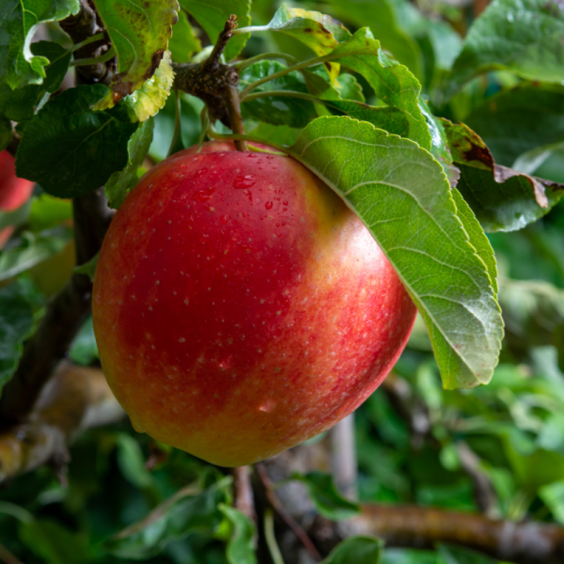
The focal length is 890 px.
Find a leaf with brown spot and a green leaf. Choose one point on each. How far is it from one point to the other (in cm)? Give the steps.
Leaf with brown spot: pixel (497, 184), depth ≈ 23.7 cm
Green leaf: pixel (416, 238), depth ≈ 19.7 cm
Offset in the image plane ≈ 3.2 cm
Depth offset = 23.7 − 19.7 = 4.0 cm
Straight-line distance = √(offset in the image plane² + depth offset²) = √(3.2² + 4.0²) = 5.1 cm
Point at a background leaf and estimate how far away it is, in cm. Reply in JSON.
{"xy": [73, 143], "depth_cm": 23.1}
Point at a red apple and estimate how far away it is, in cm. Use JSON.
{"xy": [242, 305], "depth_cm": 20.6}
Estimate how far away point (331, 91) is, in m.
0.243
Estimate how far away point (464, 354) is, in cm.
20.1
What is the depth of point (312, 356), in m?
0.213
